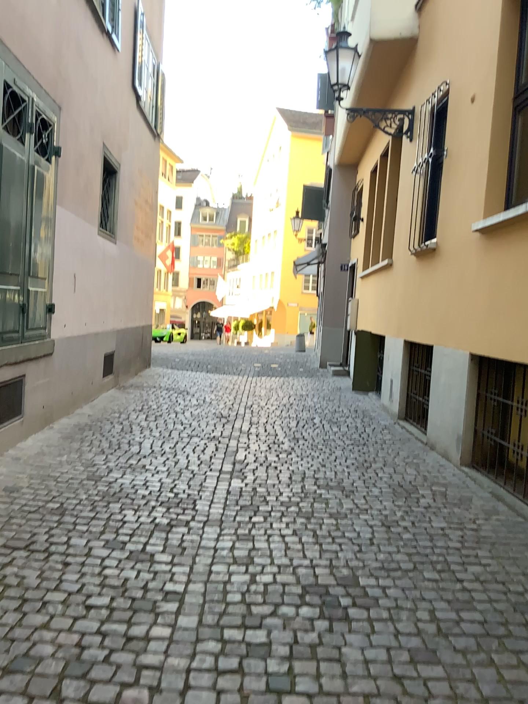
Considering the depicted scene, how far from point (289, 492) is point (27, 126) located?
3.56m

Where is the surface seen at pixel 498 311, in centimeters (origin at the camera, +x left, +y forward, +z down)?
(-185, 459, -26)

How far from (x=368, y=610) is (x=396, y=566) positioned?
1.63 ft

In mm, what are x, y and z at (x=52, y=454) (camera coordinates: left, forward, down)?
(1652, 4570, 859)

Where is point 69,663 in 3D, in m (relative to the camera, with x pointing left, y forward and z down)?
(0.69, 2.06, 1.13)

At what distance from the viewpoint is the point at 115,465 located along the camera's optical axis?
447 cm

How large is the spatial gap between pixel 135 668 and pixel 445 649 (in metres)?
1.18

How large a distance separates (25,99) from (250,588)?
4.04 m

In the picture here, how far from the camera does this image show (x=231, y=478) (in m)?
4.37

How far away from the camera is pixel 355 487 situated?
425 centimetres

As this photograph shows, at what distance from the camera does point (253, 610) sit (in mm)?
2498

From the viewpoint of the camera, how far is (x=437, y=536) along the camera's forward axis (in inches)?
133

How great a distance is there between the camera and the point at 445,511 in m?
3.81

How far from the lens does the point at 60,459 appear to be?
4453 mm

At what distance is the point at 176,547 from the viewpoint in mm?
3137

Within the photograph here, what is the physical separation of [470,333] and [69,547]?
11.5ft

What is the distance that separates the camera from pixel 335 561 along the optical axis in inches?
119
